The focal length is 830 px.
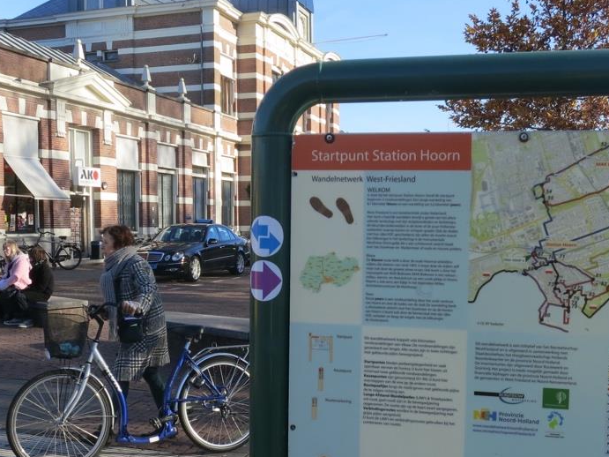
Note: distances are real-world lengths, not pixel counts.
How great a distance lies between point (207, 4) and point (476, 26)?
20.5 m

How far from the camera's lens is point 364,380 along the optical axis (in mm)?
2495

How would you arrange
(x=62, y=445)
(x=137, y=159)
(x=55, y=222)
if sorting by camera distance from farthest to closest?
(x=137, y=159)
(x=55, y=222)
(x=62, y=445)

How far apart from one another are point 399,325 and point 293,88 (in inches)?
30.3

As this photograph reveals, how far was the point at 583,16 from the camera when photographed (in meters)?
22.7

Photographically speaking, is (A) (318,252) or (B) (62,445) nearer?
(A) (318,252)

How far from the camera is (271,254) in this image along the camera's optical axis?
2.49 metres

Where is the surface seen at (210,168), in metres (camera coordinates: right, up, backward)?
(-4.55, 2.91, -40.05)

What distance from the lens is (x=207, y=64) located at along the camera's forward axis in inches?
1627

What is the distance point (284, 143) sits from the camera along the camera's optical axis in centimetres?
249

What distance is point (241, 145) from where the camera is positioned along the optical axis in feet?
147

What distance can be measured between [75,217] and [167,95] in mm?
10298

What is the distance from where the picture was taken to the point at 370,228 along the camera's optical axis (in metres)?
2.47

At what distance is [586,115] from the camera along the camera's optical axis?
70.4 ft

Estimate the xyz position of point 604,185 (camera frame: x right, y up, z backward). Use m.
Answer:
(0.85, 0.12, -2.34)

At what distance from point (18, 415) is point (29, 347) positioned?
5.64m

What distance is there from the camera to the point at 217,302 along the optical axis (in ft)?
52.4

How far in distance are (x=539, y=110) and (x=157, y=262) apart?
34.3 ft

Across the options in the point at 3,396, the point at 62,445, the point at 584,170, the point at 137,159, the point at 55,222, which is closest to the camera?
the point at 584,170

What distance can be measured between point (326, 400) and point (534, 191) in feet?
2.88

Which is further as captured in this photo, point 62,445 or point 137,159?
point 137,159

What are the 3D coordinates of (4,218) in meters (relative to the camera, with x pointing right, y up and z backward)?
(-9.16, 0.31, -25.33)

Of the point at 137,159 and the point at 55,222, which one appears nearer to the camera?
the point at 55,222
